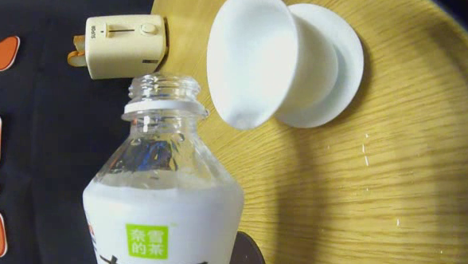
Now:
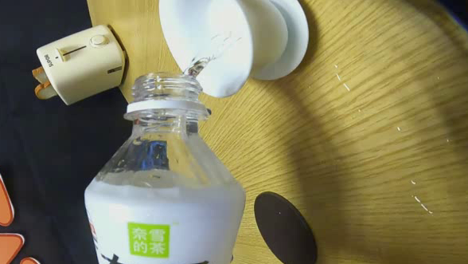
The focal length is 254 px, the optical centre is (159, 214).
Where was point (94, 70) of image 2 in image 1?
[130, 55]
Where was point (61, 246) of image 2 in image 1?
[30, 208]
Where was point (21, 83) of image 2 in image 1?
[59, 44]
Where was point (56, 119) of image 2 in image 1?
[76, 87]
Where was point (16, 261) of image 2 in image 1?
out of view
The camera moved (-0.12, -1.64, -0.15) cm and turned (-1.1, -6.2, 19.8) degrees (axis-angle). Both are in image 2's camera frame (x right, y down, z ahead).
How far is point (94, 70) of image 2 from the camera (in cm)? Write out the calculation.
Match in image 1: (130, 55)
Lens distortion: too large to triangulate
Depth by eye ≈ 38.3 cm
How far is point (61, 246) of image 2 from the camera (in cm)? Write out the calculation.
Match in image 1: (30, 208)
Lens distortion: too large to triangulate
Depth by eye ≈ 53.6 cm
